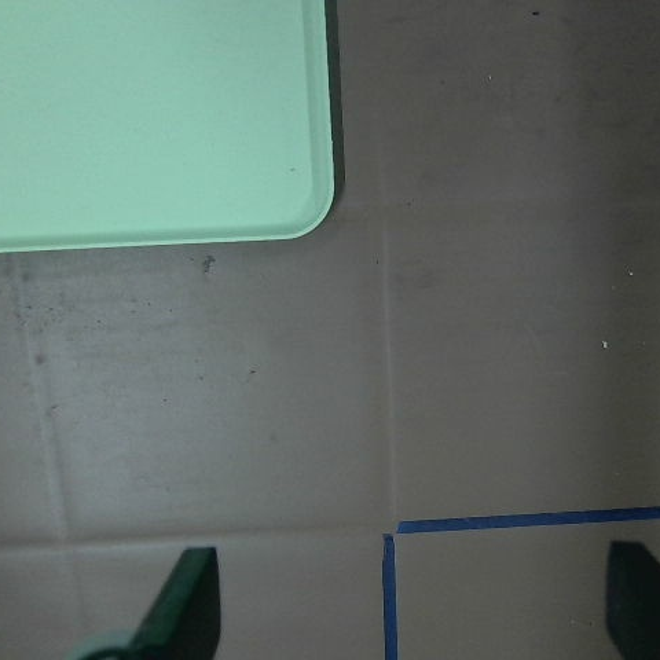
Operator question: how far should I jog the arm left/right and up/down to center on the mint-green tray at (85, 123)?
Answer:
0.191m to the left and 0.165m up to line up with the mint-green tray.
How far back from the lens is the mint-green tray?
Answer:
Roughly 0.409m from the viewpoint.
